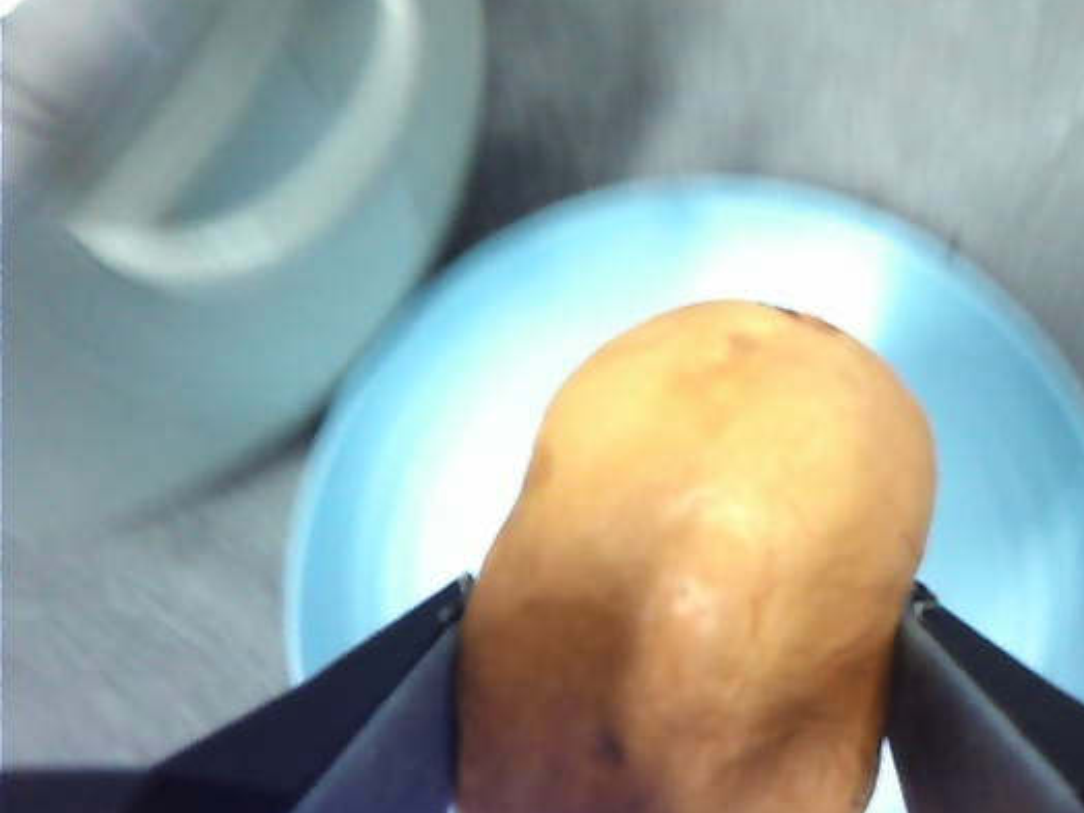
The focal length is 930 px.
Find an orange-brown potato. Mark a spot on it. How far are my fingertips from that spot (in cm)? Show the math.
Where the fingertips would meet: at (677, 599), depth ~ 13.4 cm
Orange-brown potato: at (691, 588), depth ~ 9.3 cm
Forward = object depth - fingertip depth = 9.3 - 13.4 = -4.1 cm
Right of the fingertips ~ 0.1 cm
Down from the fingertips ~ -0.9 cm
Straight-line distance = sqrt(forward**2 + right**2 + down**2) = sqrt((-4.1)**2 + 0.1**2 + (-0.9)**2) = 4.2 cm
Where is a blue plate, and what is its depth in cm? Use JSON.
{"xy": [420, 454], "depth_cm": 24.6}
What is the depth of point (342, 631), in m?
0.236
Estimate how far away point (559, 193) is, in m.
0.267
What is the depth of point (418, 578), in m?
0.247
